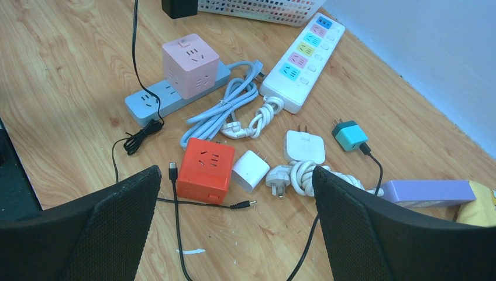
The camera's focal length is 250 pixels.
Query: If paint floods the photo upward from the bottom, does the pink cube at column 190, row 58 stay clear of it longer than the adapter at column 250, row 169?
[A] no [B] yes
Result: B
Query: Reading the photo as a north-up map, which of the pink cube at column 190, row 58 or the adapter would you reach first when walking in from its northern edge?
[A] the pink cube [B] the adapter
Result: A
